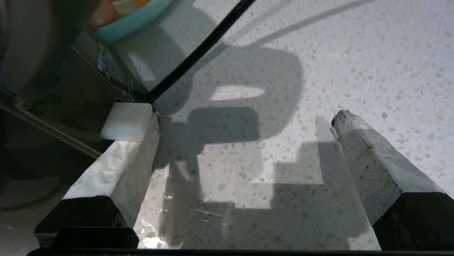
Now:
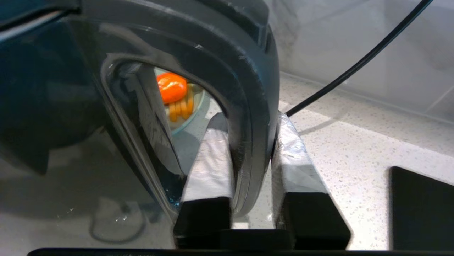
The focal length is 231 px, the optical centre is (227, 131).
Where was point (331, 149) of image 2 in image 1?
[410, 31]
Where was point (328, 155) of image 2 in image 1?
[404, 42]
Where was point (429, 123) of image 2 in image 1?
out of view
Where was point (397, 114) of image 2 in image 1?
out of view
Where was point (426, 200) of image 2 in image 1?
out of view
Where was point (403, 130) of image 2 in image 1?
out of view
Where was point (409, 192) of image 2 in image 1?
out of view
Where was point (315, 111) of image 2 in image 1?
out of view
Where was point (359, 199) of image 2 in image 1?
out of view
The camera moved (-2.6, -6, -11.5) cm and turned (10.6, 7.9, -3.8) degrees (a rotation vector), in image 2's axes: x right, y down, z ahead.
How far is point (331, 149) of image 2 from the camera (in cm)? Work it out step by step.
In image 1: (410, 31)
Lens distortion: small
With the camera's turn undone = (410, 31) rotated by (-10.6, -7.9, 3.8) degrees = (359, 94)
Disparity in y = 94 - 149 = -55 px
Pixels from centre = 94 - 131 = -37 px
Depth = (focal length * move down - pixels from centre * move ahead) / disparity = (231 * (-6) - (-37) * (-11.5)) / (-55) = (-1386 - 425.5) / (-55) = -1811.5 / (-55) = 32.9 cm
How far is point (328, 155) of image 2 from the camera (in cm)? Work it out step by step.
In image 1: (404, 42)
Lens distortion: small
With the camera's turn undone = (404, 42) rotated by (-10.6, -7.9, 3.8) degrees = (355, 103)
Disparity in y = 103 - 155 = -52 px
Pixels from centre = 103 - 131 = -28 px
Depth = (focal length * move down - pixels from centre * move ahead) / disparity = (231 * (-6) - (-28) * (-11.5)) / (-52) = (-1386 - 322) / (-52) = -1708 / (-52) = 32.8 cm
